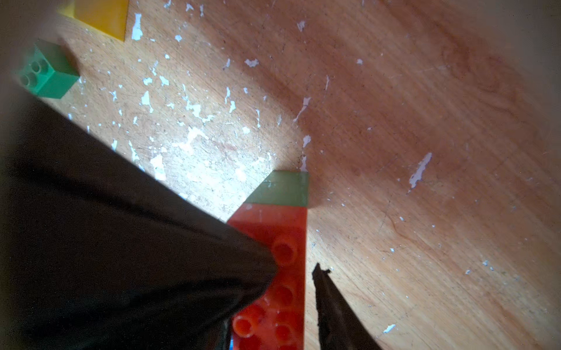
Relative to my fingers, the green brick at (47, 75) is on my left.
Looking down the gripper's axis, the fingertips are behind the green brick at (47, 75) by 4 inches.
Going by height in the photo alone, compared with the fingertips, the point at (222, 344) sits lower.
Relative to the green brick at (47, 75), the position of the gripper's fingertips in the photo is lower.
